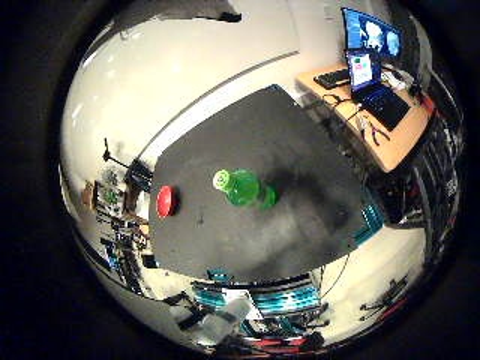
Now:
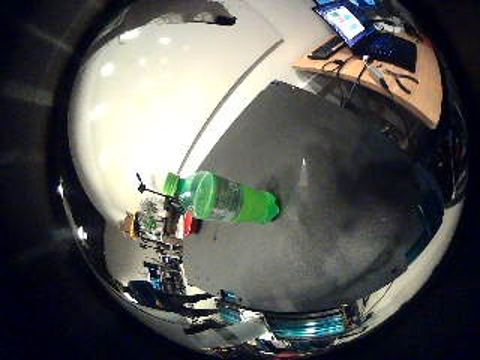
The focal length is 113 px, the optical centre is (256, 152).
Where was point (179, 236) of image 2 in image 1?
[139, 214]
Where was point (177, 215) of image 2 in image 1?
[137, 190]
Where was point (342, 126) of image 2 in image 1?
[326, 152]
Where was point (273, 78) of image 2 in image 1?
[275, 82]
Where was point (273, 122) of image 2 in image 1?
[272, 127]
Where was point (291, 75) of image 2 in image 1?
[291, 83]
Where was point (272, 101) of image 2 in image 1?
[272, 105]
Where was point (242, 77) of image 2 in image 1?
[248, 69]
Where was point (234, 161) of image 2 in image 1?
[226, 150]
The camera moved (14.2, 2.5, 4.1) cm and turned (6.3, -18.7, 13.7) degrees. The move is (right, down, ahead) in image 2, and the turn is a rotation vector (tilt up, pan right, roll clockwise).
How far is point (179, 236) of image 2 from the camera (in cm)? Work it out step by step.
Same point in image 1: (139, 214)
Lens distortion: too large to triangulate
Estimated depth ≈ 106.6 cm
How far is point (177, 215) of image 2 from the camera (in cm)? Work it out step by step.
Same point in image 1: (137, 190)
Lens distortion: too large to triangulate
Estimated depth ≈ 120.4 cm
